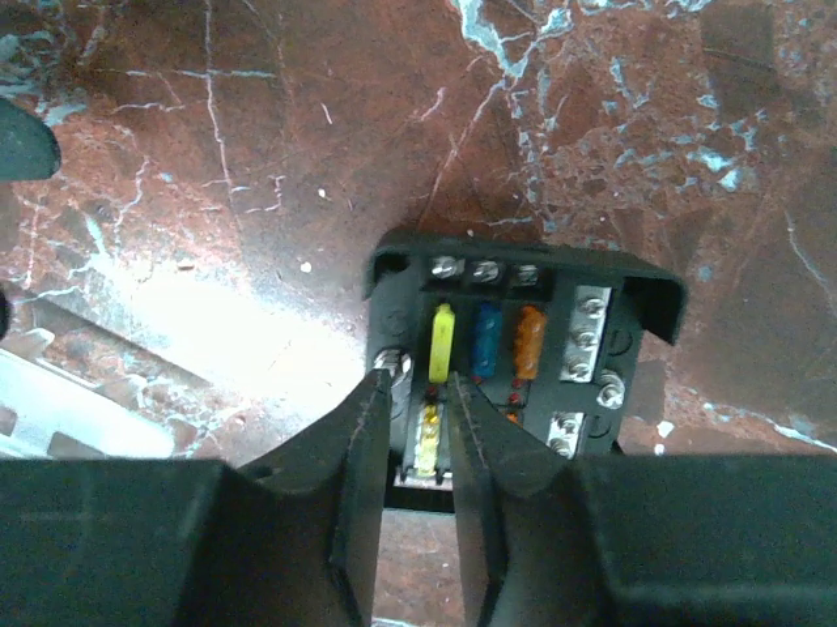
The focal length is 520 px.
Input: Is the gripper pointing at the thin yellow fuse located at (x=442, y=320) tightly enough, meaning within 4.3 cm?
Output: yes
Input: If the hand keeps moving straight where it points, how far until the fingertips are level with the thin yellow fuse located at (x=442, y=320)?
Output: I'd say 0.6 cm.
